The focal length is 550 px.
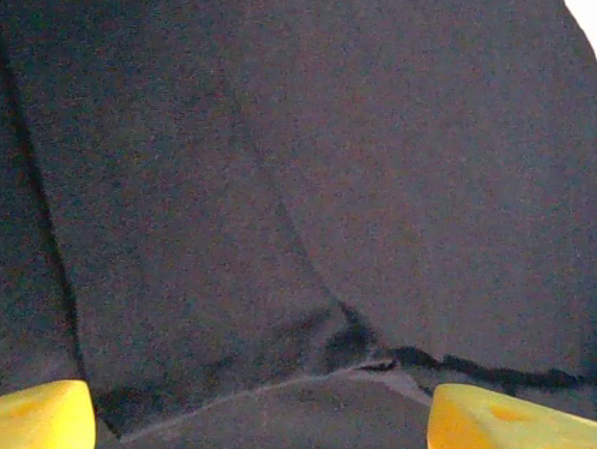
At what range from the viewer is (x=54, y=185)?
5.63 inches

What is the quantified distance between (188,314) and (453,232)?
17.1cm

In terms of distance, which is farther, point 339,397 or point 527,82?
point 527,82

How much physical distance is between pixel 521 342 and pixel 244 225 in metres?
0.25

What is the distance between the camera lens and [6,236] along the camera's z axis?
0.442ft

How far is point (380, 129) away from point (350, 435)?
13.5 cm

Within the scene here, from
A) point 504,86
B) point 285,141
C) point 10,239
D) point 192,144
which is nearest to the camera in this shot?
point 10,239

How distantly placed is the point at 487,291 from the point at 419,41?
0.15m

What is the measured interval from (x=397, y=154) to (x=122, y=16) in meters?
0.14

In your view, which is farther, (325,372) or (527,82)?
(527,82)

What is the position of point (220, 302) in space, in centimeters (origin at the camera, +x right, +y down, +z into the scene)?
(-2.7, 2.7, 18.8)

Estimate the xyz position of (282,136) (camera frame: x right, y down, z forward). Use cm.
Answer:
(-0.6, -3.3, 20.6)

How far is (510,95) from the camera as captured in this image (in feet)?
1.13

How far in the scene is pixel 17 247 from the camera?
0.449ft

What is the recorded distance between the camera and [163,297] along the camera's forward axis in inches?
6.73

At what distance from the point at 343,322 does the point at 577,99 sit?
303 millimetres

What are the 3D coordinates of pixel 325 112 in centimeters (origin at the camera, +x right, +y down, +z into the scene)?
(1.0, -4.5, 22.2)

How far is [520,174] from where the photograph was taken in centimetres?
35.8

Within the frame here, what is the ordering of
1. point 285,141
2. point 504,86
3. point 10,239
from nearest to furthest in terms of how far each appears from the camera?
point 10,239 < point 285,141 < point 504,86

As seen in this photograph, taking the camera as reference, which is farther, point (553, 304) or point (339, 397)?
point (553, 304)

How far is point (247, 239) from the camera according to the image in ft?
0.64

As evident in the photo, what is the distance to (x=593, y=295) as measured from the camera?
0.47 meters

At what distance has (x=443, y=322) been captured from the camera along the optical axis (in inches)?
11.67
